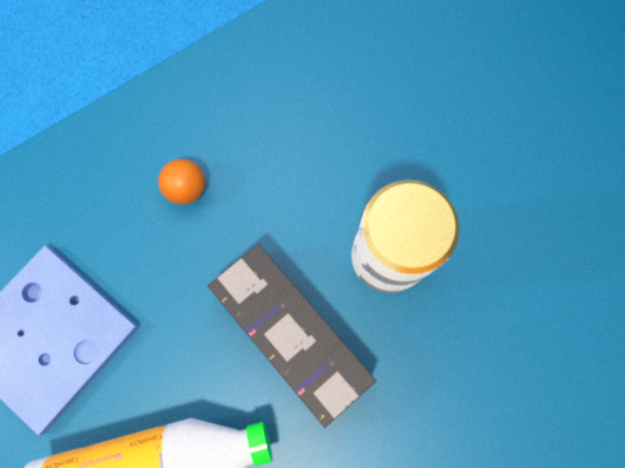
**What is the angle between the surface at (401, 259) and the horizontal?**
0 degrees.

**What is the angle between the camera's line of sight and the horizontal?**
78 degrees.

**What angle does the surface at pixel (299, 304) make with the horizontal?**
0 degrees.

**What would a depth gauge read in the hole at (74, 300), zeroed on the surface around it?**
1.2 cm.

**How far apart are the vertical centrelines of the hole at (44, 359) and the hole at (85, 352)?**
3.4 cm.

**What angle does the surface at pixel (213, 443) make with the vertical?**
50 degrees.

